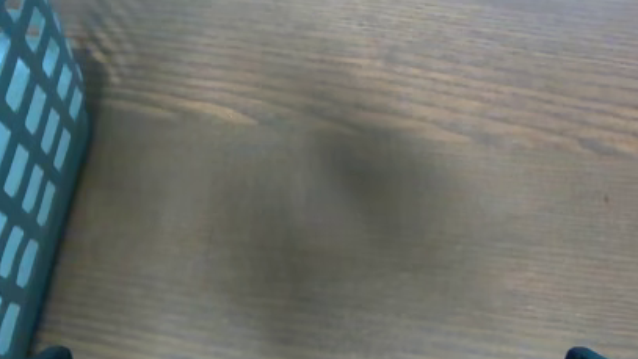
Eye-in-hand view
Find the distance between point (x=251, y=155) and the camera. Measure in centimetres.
36.4 cm

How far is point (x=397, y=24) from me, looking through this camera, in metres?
0.420 m

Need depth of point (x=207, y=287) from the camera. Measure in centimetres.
32.3 cm

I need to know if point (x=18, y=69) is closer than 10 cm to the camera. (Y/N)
N

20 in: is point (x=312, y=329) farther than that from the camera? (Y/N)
N

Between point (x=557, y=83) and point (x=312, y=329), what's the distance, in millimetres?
268 mm

